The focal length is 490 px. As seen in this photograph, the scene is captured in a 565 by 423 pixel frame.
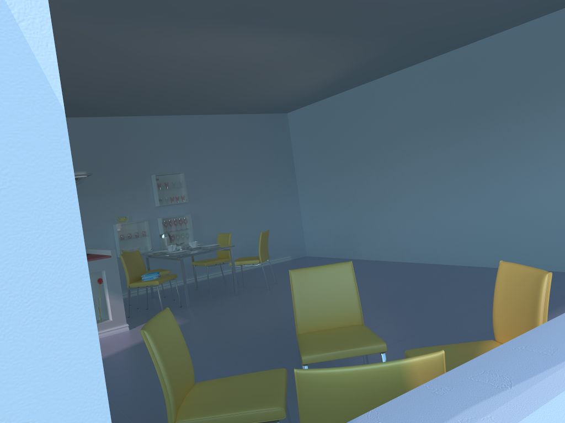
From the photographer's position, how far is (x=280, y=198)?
8.26m

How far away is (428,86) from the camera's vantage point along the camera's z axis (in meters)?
5.95

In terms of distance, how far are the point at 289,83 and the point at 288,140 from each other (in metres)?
2.24

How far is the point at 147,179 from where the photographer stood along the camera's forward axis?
6.98 meters

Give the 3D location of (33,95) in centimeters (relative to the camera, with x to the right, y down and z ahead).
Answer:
(-19, -9, 38)

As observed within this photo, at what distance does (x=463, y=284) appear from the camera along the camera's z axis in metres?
4.77

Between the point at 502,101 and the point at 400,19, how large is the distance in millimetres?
1630

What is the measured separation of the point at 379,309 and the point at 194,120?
4460 millimetres

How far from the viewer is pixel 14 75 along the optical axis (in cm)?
37

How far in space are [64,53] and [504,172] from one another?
14.3ft

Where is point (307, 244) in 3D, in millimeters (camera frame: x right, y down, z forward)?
(424, 577, 8454)

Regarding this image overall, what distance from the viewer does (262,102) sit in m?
7.16

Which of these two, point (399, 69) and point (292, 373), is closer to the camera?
point (292, 373)

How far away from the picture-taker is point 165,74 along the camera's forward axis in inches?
198

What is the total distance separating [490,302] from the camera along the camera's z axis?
13.2ft

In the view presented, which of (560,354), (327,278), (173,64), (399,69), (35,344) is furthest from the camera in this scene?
(399,69)

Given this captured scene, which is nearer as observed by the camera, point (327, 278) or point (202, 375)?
point (327, 278)

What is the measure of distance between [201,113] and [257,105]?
855mm

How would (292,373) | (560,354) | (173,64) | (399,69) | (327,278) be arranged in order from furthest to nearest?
(399,69), (173,64), (292,373), (327,278), (560,354)

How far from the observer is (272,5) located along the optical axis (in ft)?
11.8

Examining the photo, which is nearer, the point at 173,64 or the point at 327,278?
the point at 327,278

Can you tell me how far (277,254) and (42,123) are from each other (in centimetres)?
782

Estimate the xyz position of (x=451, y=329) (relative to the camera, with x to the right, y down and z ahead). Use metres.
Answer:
(1.19, 0.83, 3.46)
